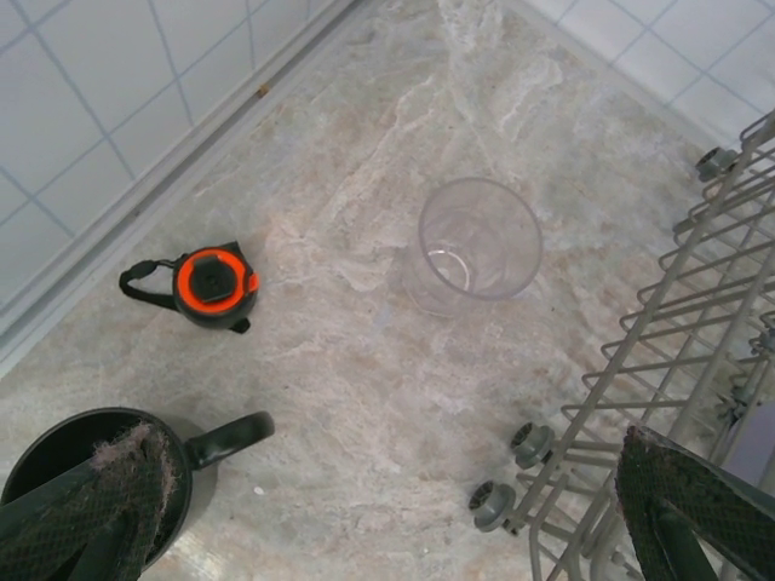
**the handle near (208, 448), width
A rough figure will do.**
16 mm

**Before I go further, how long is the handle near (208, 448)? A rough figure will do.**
49 mm

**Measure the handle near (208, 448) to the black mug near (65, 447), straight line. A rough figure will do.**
69 mm

